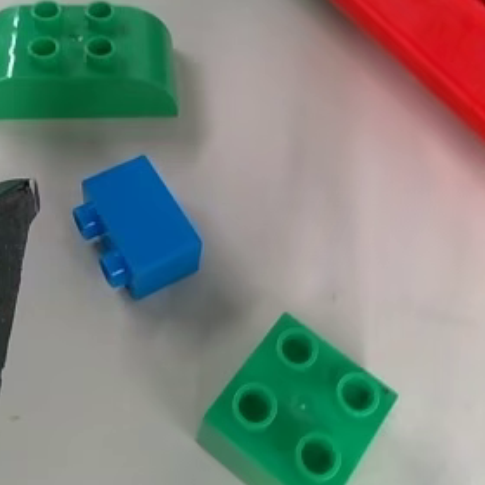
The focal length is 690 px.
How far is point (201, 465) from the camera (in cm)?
15.9
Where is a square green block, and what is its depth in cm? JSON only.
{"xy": [298, 418], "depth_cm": 14.7}
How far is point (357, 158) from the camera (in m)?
0.218
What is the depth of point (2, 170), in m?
0.197
